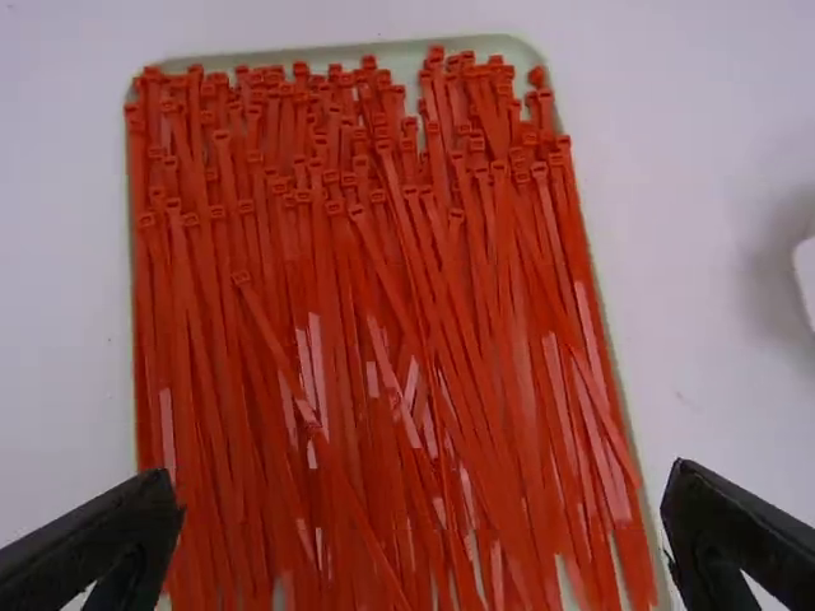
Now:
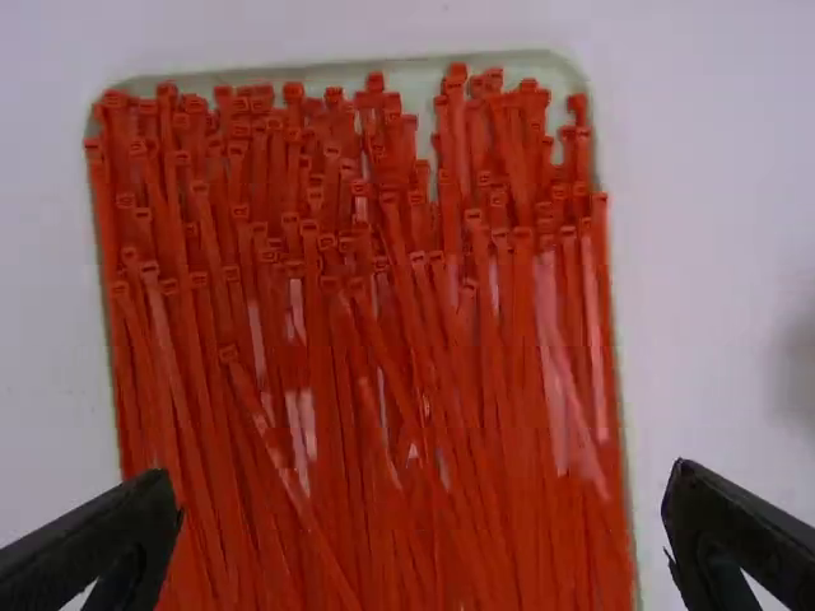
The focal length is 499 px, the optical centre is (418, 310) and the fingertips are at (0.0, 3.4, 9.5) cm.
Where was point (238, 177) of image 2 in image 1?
[254, 131]
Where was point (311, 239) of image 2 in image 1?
[317, 175]
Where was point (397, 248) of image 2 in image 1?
[392, 183]
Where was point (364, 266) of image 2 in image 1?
[364, 197]
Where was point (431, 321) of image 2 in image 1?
[424, 243]
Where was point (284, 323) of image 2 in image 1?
[293, 245]
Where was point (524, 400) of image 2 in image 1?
[513, 311]
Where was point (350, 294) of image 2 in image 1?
[352, 218]
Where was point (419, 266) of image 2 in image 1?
[412, 198]
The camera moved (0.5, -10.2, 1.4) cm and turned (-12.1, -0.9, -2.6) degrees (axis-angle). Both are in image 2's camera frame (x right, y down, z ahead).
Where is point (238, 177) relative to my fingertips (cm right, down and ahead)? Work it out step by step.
In image 1: (254, 131)
Lens distortion: small
Without the rotation = (254, 131) rotated by (12.1, 0.9, 2.6) degrees = (257, -7)
Parallax in y = -7 - 177 = -184 px
Pixels from centre = -7 - 310 = -317 px
Depth = (focal length * move down - pixels from centre * move ahead) / parallax = (499 * (-10.2) - (-317) * 1.4) / (-184) = (-5089.8 - (-443.8)) / (-184) = -4646 / (-184) = 25.2 cm
Right of the camera = (x - centre x) * depth / focal length = (238 - 418) * 25.2 / 499 = -9.1 cm
Down from the camera = (y - centre y) * depth / focal length = (177 - 310) * 25.2 / 499 = -6.7 cm
From the fingertips = (right, down, depth) - fingertips = (-9.1, -6.7, 25.2) - (0.0, 3.4, 9.5) = (-9.1, -10.1, 15.7) cm
Between the fingers? no
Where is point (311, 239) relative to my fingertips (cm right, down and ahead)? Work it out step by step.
In image 1: (317, 175)
Lens distortion: small
Without the rotation = (317, 175) rotated by (12.1, 0.9, 2.6) degrees = (326, 49)
Parallax in y = 49 - 239 = -190 px
Pixels from centre = 49 - 310 = -261 px
Depth = (focal length * move down - pixels from centre * move ahead) / parallax = (499 * (-10.2) - (-261) * 1.4) / (-190) = (-5089.8 - (-365.4)) / (-190) = -4724.4 / (-190) = 24.9 cm
Right of the camera = (x - centre x) * depth / focal length = (311 - 418) * 24.9 / 499 = -5.3 cm
Down from the camera = (y - centre y) * depth / focal length = (239 - 310) * 24.9 / 499 = -3.5 cm
From the fingertips = (right, down, depth) - fingertips = (-5.3, -3.5, 24.9) - (0.0, 3.4, 9.5) = (-5.3, -6.9, 15.4) cm
Between the fingers? no
